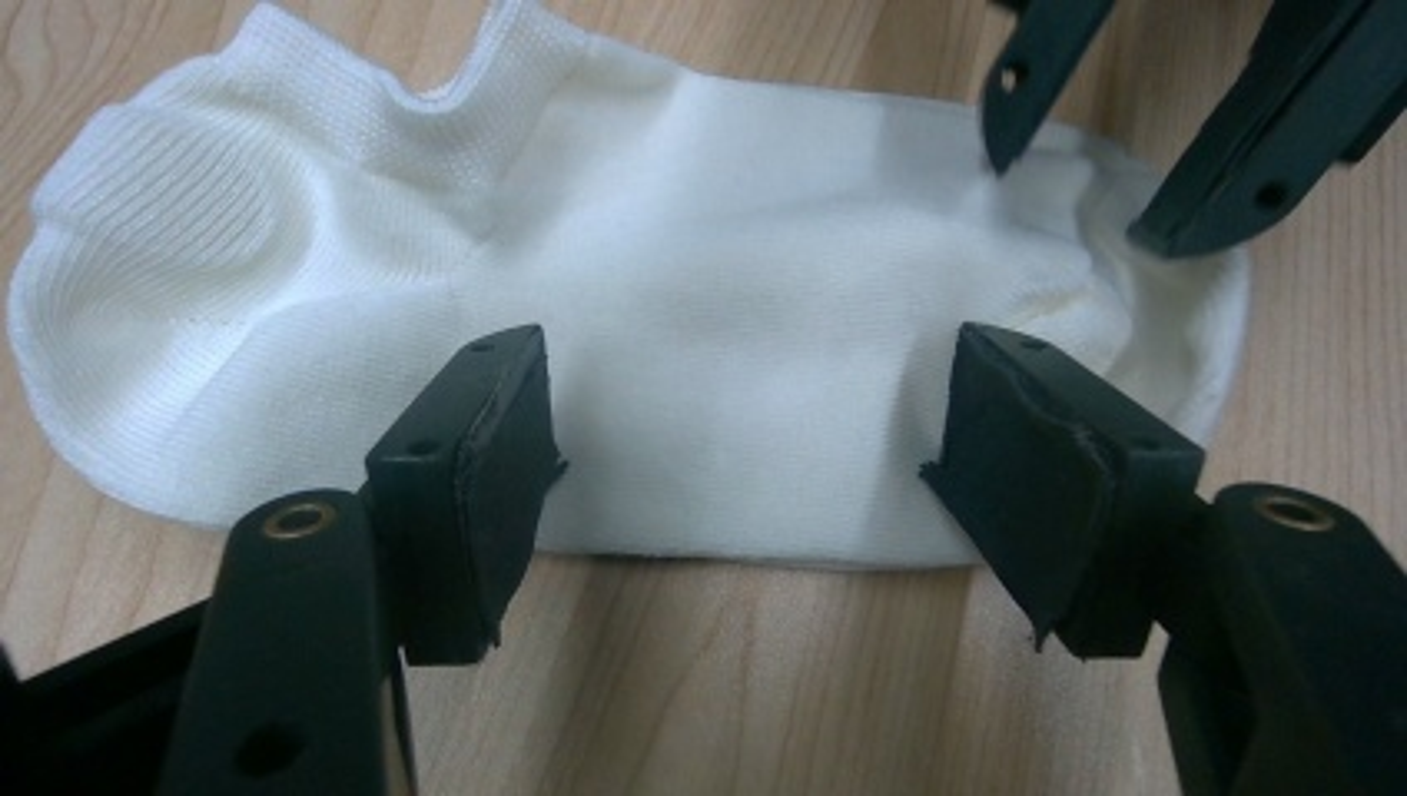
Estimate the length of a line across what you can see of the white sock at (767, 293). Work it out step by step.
Physical size ≈ 17.4 cm
Edges: (35, 238), (1243, 330)
Size in pixels = √((1243 - 35)² + (330 - 238)²) = 1211 px
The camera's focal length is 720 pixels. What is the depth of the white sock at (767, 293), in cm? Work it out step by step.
Distance = focal length × physical size / size in pixels = 720 × 17.4 / 1211 = 10.3 cm
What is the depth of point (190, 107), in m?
0.099
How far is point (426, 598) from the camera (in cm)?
6.4
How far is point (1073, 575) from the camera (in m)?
0.066
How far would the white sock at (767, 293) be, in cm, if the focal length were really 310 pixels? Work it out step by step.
Distance = focal length × physical size / size in pixels = 310 × 17.4 / 1211 = 4.5 cm
